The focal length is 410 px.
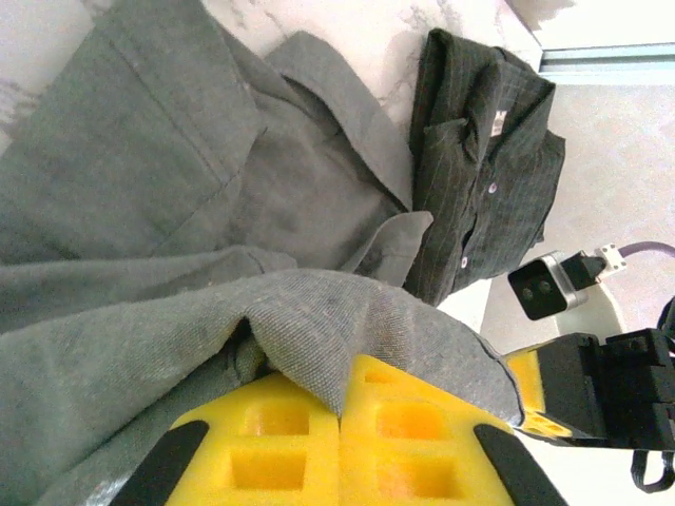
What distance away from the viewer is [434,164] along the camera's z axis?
0.898ft

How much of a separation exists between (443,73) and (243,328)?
0.262 metres

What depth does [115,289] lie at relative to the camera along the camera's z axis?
0.142 m

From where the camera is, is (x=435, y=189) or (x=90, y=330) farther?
(x=435, y=189)

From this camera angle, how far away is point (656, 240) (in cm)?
52.8

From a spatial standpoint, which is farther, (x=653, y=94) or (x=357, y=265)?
(x=653, y=94)

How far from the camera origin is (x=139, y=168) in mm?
150

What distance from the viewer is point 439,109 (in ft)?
0.932

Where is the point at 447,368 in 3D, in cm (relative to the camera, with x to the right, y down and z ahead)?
(3.4, 3.6, 12.6)

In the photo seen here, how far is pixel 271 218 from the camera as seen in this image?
8.46 inches

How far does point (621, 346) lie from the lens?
25.2cm

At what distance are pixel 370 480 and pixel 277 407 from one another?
0.080ft

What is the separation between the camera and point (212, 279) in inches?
6.66

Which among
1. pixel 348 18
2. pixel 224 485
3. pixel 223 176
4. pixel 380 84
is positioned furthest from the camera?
pixel 380 84

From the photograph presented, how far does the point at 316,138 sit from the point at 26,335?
16.5 centimetres

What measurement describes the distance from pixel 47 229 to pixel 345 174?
16.2cm

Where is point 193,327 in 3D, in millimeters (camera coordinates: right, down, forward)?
(-28, 15, 80)
